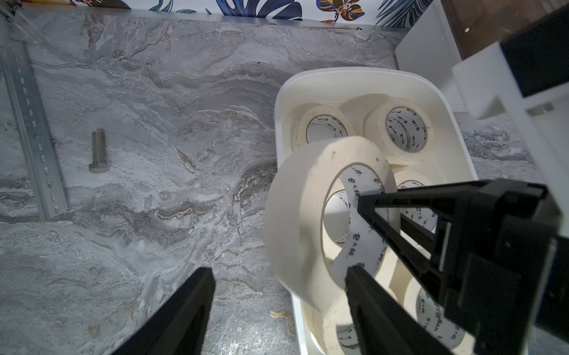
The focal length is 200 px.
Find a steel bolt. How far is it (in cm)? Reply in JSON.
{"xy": [98, 150], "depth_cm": 31.2}
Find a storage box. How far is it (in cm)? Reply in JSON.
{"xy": [354, 72], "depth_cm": 34.6}
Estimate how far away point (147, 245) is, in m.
0.302
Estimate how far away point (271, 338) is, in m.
0.299
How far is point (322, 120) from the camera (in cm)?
38.3
